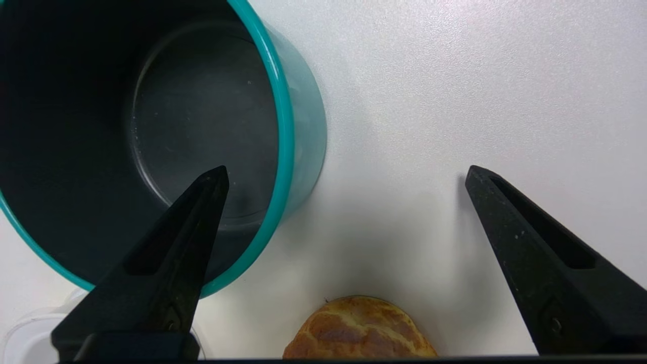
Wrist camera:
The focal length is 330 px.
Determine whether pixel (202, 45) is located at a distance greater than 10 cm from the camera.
Yes

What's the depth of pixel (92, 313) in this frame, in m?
0.063 m

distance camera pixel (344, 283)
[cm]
16.4 cm

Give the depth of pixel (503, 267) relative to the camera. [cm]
10.1 cm

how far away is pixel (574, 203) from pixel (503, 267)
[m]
0.059 m

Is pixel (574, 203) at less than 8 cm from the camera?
No

